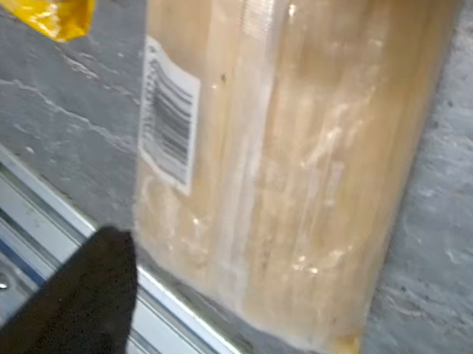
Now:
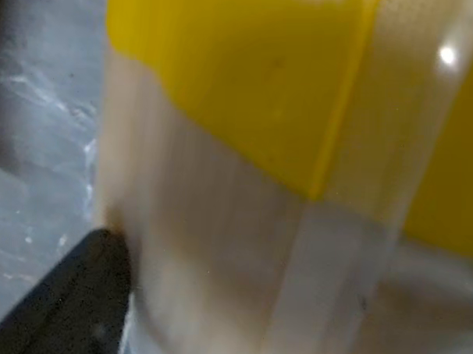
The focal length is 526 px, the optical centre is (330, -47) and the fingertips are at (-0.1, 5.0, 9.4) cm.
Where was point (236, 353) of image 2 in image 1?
[224, 45]
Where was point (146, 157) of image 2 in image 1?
out of view
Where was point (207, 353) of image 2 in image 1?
[206, 51]
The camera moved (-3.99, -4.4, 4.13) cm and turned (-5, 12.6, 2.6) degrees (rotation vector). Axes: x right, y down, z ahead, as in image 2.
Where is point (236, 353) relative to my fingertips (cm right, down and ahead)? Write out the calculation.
In image 1: (224, 45)
Lens distortion: small
With the camera's turn undone = (224, 45) rotated by (5, -12.6, -2.6) degrees = (102, 11)
Shift in y = 11 - 353 = -342 px
Pixels from centre = 11 - (-47) = 58 px
Depth = (focal length * move down - pixels from centre * move ahead) / shift = (526 * (-4.4) - 58 * 4.13) / (-342) = (-2314.4 - 239.54) / (-342) = -2553.94 / (-342) = 7.5 cm
Right of the camera ~ -1.3 cm
Down from the camera ~ 5.3 cm
Offset = (right, down, depth) - fingertips = (-1.3, 5.3, 7.5) - (-0.1, 5.0, 9.4) = (-1.2, 0.3, -1.9) cm
Would closing now pinch that exact spot? yes
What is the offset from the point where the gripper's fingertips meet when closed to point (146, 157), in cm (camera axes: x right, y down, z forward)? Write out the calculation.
In image 1: out of view, so can't triangulate
Depth by eye ~ 7.5 cm
Right of the camera ~ -2.6 cm
Down from the camera ~ 2.7 cm
Offset = (right, down, depth) - fingertips = (-2.6, 2.7, 7.5) - (-0.1, 5.0, 9.4) = (-2.5, -2.3, -1.9) cm
Would closing now pinch that exact spot? no
